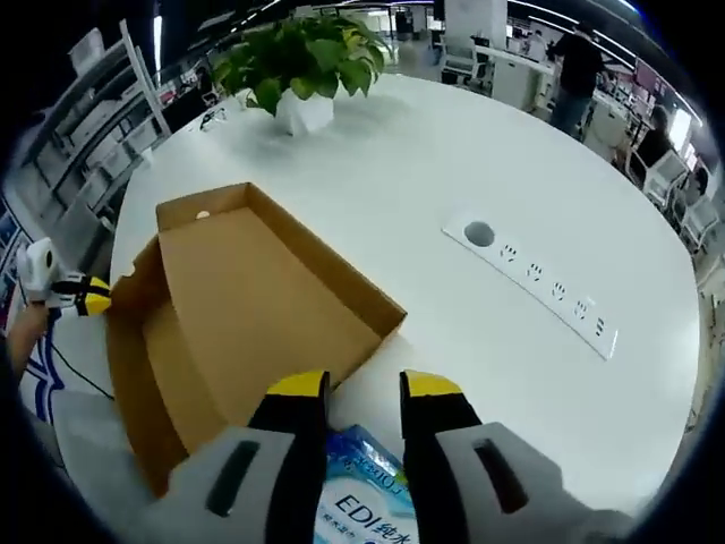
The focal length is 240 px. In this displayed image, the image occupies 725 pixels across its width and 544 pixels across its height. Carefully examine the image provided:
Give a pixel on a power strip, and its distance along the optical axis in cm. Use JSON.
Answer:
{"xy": [532, 278], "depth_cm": 23.3}

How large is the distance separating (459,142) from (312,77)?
0.31 metres

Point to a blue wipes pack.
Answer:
(360, 499)

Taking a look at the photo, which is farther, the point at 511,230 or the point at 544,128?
the point at 544,128

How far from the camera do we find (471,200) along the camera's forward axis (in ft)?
1.01

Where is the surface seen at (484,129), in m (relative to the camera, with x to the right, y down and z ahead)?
(0.271, -0.310, 0.420)

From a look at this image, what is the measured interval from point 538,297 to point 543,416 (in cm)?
13.5

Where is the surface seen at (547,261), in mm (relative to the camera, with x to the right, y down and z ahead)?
(238, -9, 241)

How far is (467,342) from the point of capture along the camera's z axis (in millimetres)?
210

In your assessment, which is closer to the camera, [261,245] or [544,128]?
[261,245]

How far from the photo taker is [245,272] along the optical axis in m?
0.23

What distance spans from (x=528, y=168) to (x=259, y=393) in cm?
51.2

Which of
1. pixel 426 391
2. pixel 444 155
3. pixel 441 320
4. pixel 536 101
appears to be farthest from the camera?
pixel 536 101

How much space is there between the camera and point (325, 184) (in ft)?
1.18

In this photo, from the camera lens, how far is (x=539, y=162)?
34.8cm

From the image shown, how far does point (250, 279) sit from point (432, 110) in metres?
0.56

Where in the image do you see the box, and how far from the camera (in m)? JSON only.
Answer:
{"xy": [244, 312], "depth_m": 0.194}

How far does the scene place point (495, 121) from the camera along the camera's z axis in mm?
444

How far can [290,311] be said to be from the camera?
0.698ft

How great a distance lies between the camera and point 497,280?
0.24 metres
